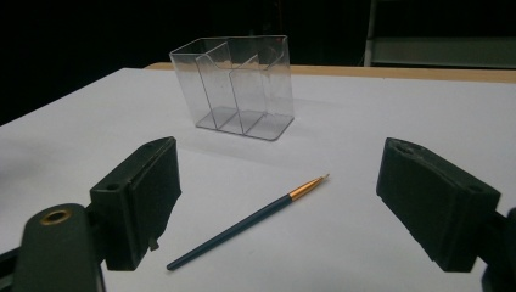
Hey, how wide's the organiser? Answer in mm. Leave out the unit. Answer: 134
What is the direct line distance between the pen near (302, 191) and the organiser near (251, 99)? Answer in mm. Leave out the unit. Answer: 113
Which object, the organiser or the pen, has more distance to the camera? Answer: organiser
